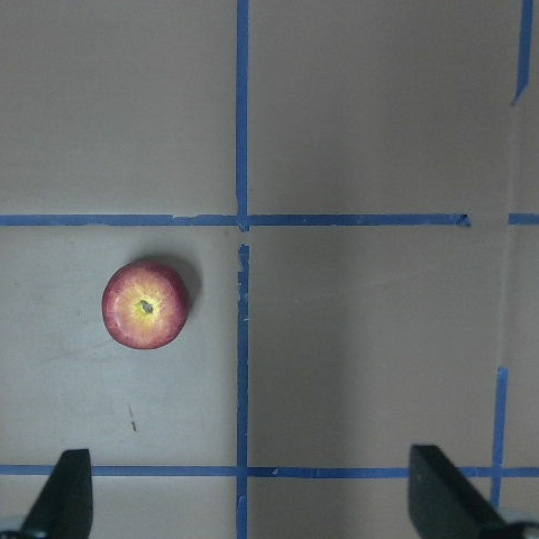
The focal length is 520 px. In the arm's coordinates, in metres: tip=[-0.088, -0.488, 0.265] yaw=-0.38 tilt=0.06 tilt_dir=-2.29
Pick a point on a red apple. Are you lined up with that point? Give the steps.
Red apple: at (144, 303)
Where the gripper would land: (227, 289)
Error right in the image ≈ -0.062 m
Error up in the image ≈ -0.001 m
Image right, in the arm's axes = (cos(yaw), sin(yaw)) = (cos(-0.38), sin(-0.38)) = (0.929, -0.371)
Image up, in the arm's axes = (-sin(yaw), cos(yaw)) = (0.371, 0.929)
Move = error right · image right + error up · image up = -0.062 · (0.929, -0.371) + (-0.001) · (0.371, 0.929) = (-0.058, 0.022) m
Goal = tip + move = (-0.088, -0.488) + (-0.058, 0.022) = (-0.146, -0.466) m
Distance to move = √((-0.058)² + 0.022²) = 0.062 m
Lined up (within 0.02 m)? 0.062 ≥ 0.02, so no
